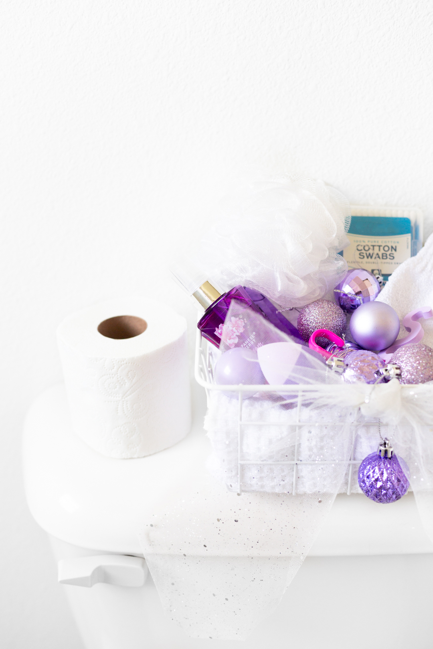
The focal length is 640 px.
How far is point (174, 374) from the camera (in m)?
0.579
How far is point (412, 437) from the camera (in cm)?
48.6
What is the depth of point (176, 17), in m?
0.591
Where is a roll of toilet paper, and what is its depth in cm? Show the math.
Pixel: (127, 376)
Edges: (114, 300), (140, 457)
Size in the image = sqrt((140 - 114)^2 + (457 - 300)^2) = 159 px
Real size: about 14.4 cm
Distance = focal length * real size / size in the image = 640 * 14.4 / 159 = 58.0 cm
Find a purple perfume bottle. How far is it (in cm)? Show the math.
Pixel: (224, 300)
Edges: (173, 278), (303, 341)
Size in the image = sqrt((303 - 173)^2 + (341 - 278)^2) = 144 px
Real size: about 12.8 cm
Distance = focal length * real size / size in the image = 640 * 12.8 / 144 = 56.9 cm
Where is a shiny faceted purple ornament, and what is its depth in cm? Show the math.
Pixel: (382, 476)
Edges: (379, 444), (387, 502)
Size in the image = sqrt((387 - 379)^2 + (502 - 444)^2) = 59 px
Real size: about 4.4 cm
Distance = focal length * real size / size in the image = 640 * 4.4 / 59 = 47.7 cm
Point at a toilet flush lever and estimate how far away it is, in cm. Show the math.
Pixel: (103, 570)
Edges: (58, 571), (147, 570)
Size in the image = sqrt((147 - 58)^2 + (571 - 570)^2) = 89 px
Real size: about 7.6 cm
Distance = focal length * real size / size in the image = 640 * 7.6 / 89 = 54.7 cm
